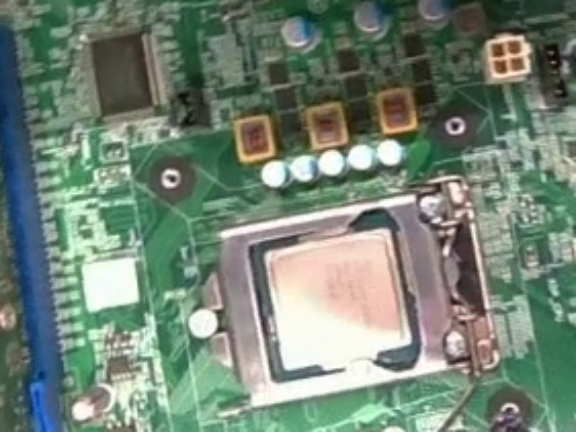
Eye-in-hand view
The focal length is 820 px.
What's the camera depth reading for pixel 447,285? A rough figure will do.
Around 8 in
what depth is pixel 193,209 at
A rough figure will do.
Around 9 in
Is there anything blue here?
Yes, there is a long blue strip at the left.
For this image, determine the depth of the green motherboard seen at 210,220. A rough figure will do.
Around 9 in
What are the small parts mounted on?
They are mounted on a green circuit board.
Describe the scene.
A green circuit board fills the view, with a square metal-topped chip held in a silver frame near the middle. Above it are a row of small round silvery parts and three square parts with yellow-orange edges. A long blue strip runs down the left side.
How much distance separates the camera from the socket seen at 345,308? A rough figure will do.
Around 8 in
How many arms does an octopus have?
An octopus has eight arms.
